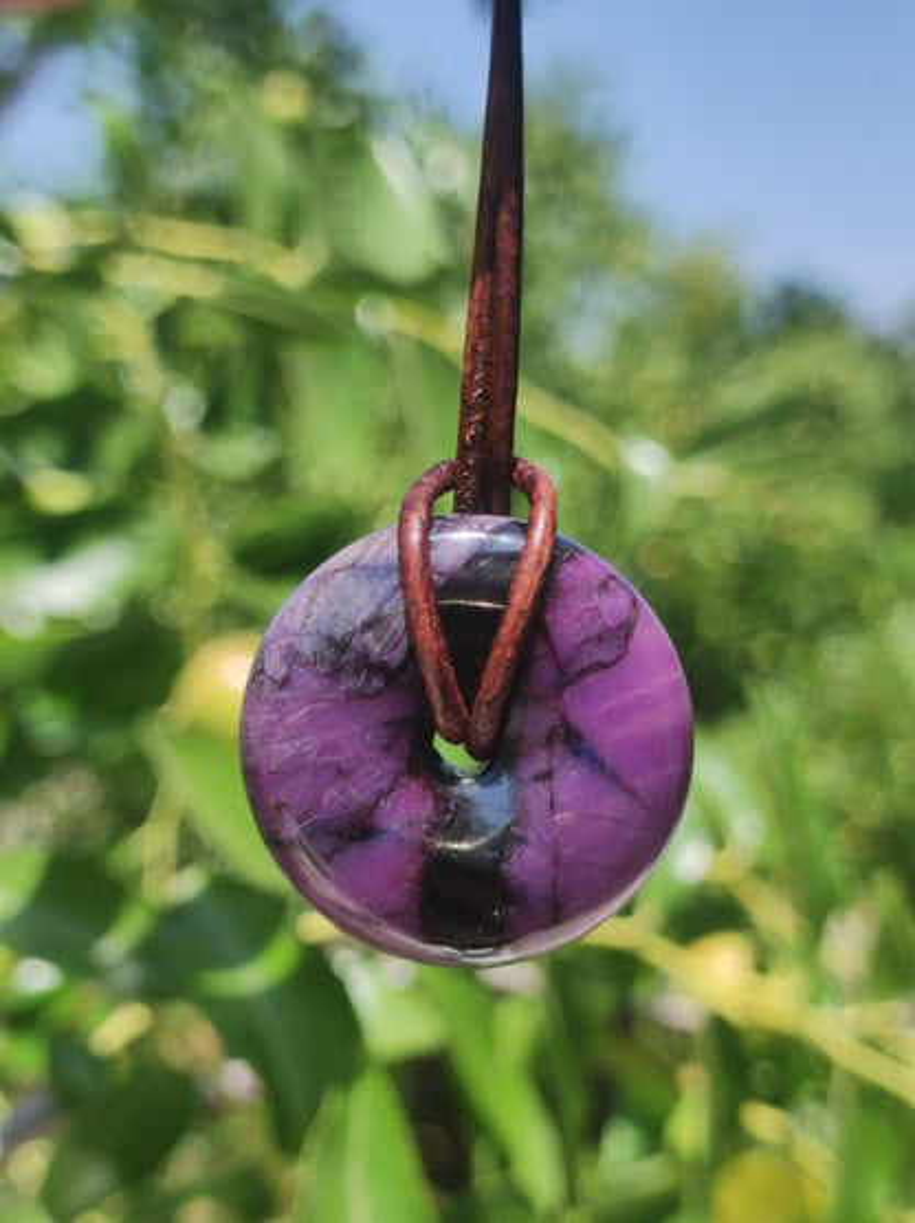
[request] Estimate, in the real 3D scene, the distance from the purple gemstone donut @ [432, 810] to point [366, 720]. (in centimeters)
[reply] It comes to 1.0 cm.
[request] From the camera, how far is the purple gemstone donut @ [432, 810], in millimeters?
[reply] The purple gemstone donut @ [432, 810] sits about 173 mm away.
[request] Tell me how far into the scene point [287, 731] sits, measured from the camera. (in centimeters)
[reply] Roughly 17.8 cm.
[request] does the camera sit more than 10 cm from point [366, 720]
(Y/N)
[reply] Y
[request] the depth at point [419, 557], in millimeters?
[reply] 172 mm, roughly.
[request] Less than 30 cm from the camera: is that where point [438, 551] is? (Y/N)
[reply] Y
